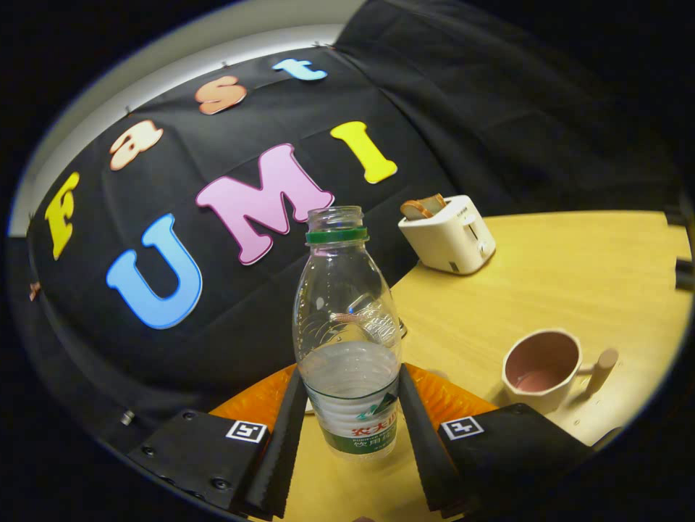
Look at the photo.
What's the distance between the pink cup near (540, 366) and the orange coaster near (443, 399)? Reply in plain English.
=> The estimated distance from the orange coaster near (443, 399) to the pink cup near (540, 366) is 7.0 inches.
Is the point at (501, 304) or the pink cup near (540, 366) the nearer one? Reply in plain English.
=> Comparing the point at (501, 304) and the pink cup near (540, 366), the smaller distance from the camera belongs to the pink cup near (540, 366).
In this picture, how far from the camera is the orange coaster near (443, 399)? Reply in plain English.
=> The orange coaster near (443, 399) appears at a camera distance of 3.5 inches.
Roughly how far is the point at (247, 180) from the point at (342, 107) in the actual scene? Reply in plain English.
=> As the crow flies, the point at (247, 180) to the point at (342, 107) is 20.9 inches.
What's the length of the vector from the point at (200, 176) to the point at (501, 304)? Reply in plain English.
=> The direct distance between the point at (200, 176) and the point at (501, 304) works out to 32.6 inches.
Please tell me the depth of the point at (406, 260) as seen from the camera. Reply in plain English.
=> The scene depth at the point at (406, 260) is 30.9 inches.
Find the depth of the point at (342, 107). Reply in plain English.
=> The distance between the lens and the point at (342, 107) is 30.1 inches.
